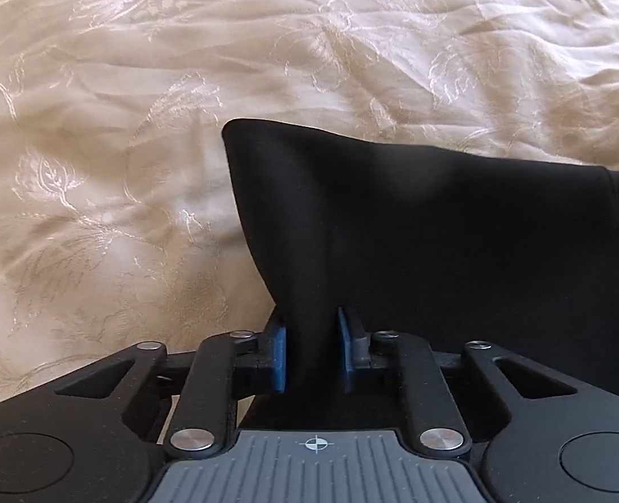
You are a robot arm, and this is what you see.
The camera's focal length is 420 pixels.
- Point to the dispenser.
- No dispenser in view, so I can't say.
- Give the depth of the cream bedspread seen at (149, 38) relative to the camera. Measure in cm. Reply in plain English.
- Close to 24.4 cm.
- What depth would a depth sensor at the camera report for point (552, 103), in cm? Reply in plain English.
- About 23.3 cm from the camera.
